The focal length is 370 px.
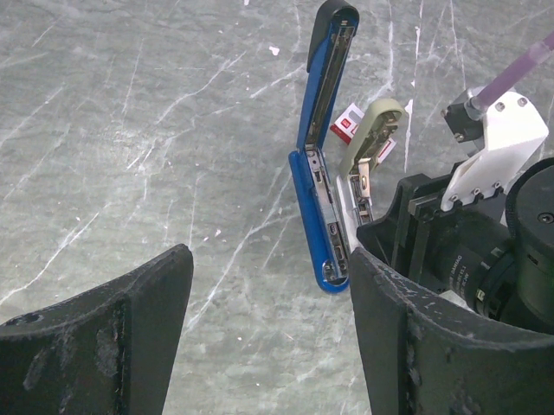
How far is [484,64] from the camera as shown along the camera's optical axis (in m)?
0.505

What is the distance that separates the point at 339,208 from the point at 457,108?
0.193 meters

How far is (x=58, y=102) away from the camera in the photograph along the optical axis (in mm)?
360

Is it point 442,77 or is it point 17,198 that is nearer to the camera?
point 17,198

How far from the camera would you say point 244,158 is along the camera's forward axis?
39.1 centimetres

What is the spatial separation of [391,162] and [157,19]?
0.304 meters

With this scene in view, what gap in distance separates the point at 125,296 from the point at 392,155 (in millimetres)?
393

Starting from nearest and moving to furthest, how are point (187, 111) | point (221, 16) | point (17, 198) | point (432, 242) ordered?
point (432, 242) → point (17, 198) → point (187, 111) → point (221, 16)

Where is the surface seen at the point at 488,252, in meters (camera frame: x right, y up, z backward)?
(0.130, -0.027, -0.225)

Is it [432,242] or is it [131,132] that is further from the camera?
[131,132]

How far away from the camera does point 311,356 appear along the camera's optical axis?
35.8 centimetres

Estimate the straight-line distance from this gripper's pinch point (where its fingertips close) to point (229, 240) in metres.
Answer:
0.222

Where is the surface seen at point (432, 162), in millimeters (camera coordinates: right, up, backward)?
(188, 54, -446)

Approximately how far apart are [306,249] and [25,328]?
0.324 m

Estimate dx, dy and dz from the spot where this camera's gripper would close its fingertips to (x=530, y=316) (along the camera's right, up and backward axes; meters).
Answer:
(0.137, -0.039, -0.044)

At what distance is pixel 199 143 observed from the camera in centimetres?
38.3

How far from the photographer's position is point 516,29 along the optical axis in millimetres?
538

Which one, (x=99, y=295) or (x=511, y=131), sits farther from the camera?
(x=511, y=131)

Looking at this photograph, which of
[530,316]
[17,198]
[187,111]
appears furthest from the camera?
[187,111]

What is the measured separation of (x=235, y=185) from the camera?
381 mm

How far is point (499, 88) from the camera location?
20.4cm

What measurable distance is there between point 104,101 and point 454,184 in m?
0.327

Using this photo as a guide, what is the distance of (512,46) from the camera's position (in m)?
0.527

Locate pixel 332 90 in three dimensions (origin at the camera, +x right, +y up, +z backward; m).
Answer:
(0.049, 0.103, -0.327)

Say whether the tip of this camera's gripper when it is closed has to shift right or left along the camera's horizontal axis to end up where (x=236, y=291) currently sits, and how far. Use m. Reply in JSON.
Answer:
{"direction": "left", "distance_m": 0.035}

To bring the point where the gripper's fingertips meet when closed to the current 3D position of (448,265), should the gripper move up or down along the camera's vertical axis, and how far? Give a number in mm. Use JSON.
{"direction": "down", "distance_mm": 21}

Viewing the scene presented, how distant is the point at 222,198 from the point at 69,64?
20.0cm
